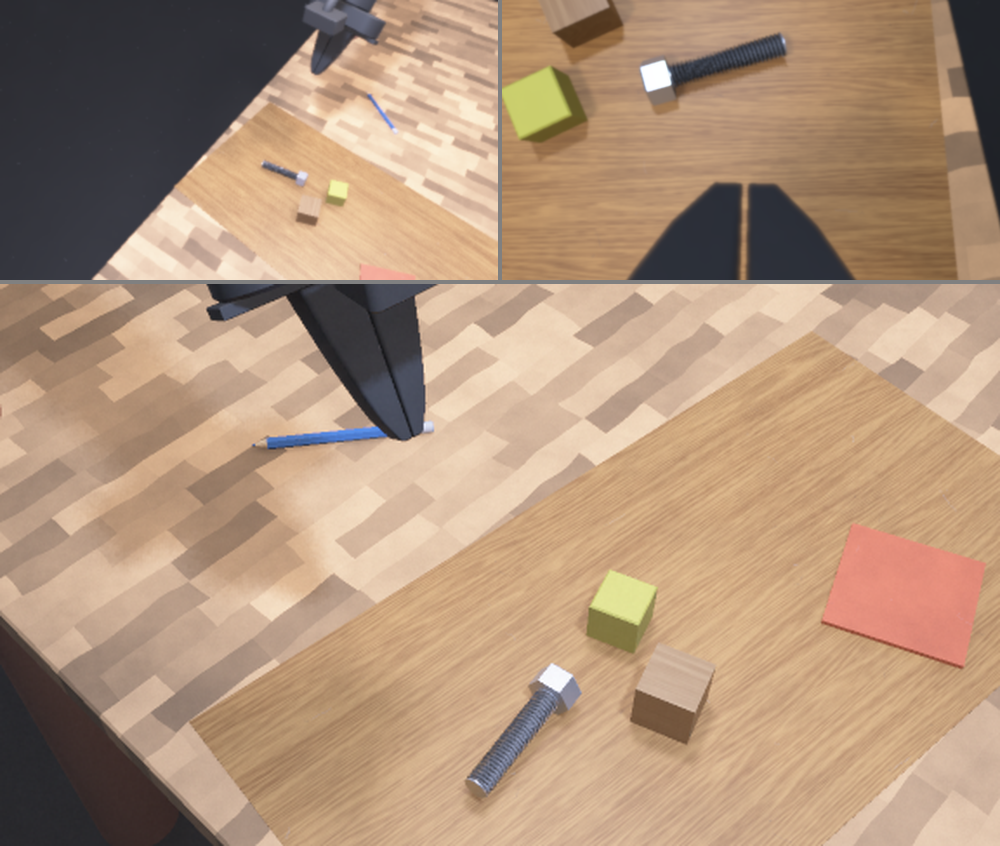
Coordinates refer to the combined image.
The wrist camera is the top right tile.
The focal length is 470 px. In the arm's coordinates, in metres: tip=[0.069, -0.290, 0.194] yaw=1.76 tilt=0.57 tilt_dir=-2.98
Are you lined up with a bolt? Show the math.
Bolt: at (671, 77)
Going straight down, the gripper lands at: (739, 182)
Offset right in the image: about -0.041 m
Offset up in the image: about 0.061 m
Image right, in the arm's axes = (cos(yaw), sin(yaw)) = (cos(1.76), sin(1.76)) = (-0.188, 0.982)
Image up, in the arm's axes = (-sin(yaw), cos(yaw)) = (-0.982, -0.188)
Move = offset right * image right + offset up * image up = -0.041 * (-0.188, 0.982) + 0.061 * (-0.982, -0.188) = (-0.052, -0.052) m
Target = tip + move = (0.069, -0.290) + (-0.052, -0.052) = (0.017, -0.342) m
Distance to move = sqrt((-0.052)^2 + (-0.052)^2) = 0.074 m
Lined up (within 0.02 m)? 0.074 >= 0.02, so no
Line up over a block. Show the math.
Block: at (542, 105)
Going straight down, the gripper lands at: (739, 182)
Offset right in the image: about -0.110 m
Offset up in the image: about 0.040 m
Image right, in the arm's axes = (cos(yaw), sin(yaw)) = (cos(1.76), sin(1.76)) = (-0.188, 0.982)
Image up, in the arm's axes = (-sin(yaw), cos(yaw)) = (-0.982, -0.188)
Move = offset right * image right + offset up * image up = -0.110 * (-0.188, 0.982) + 0.040 * (-0.982, -0.188) = (-0.019, -0.116) m
Target = tip + move = (0.069, -0.290) + (-0.019, -0.116) = (0.050, -0.406) m
Distance to move = sqrt((-0.019)^2 + (-0.116)^2) = 0.118 m
Lined up to begin with (within 0.02 m)? 0.118 >= 0.02, so no
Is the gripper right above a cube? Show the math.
Cube: at (576, 2)
Going straight down, the gripper lands at: (739, 182)
Offset right in the image: about -0.096 m
Offset up in the image: about 0.100 m
Image right, in the arm's axes = (cos(yaw), sin(yaw)) = (cos(1.76), sin(1.76)) = (-0.188, 0.982)
Image up, in the arm's axes = (-sin(yaw), cos(yaw)) = (-0.982, -0.188)
Move = offset right * image right + offset up * image up = -0.096 * (-0.188, 0.982) + 0.100 * (-0.982, -0.188) = (-0.080, -0.113) m
Target = tip + move = (0.069, -0.290) + (-0.080, -0.113) = (-0.011, -0.403) m
Distance to move = sqrt((-0.080)^2 + (-0.113)^2) = 0.138 m
Lined up (within 0.02 m)? 0.138 >= 0.02, so no
